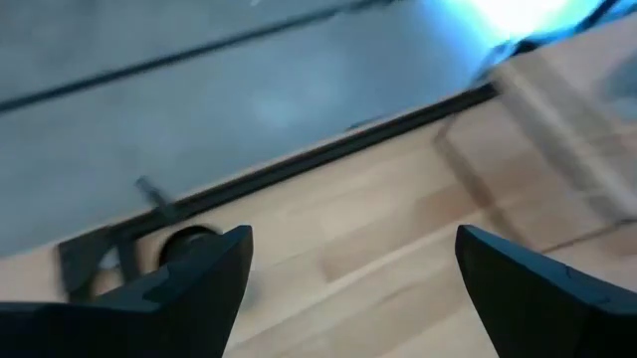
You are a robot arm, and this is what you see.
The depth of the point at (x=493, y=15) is 1.909 m.
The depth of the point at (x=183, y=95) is 1.504 m.
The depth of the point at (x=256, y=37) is 1.703 m.
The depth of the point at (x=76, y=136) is 1.379 m.
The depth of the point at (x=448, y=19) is 1.871 m.
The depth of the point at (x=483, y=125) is 0.500 m.
